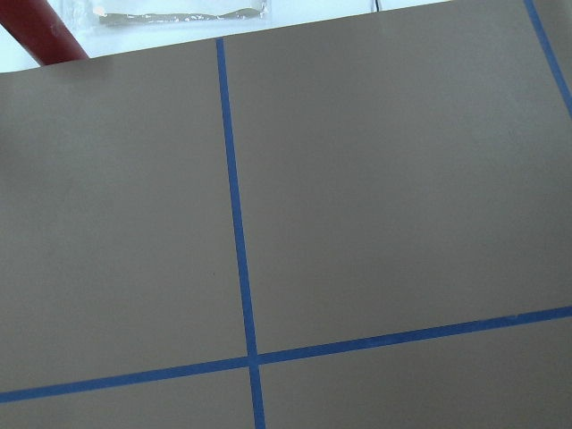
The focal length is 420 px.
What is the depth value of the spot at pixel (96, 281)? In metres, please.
0.456

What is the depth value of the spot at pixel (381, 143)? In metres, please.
0.485

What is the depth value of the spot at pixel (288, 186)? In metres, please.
0.477

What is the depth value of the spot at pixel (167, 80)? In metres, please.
0.529

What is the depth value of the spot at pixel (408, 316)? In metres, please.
0.425

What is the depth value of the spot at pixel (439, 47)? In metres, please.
0.520

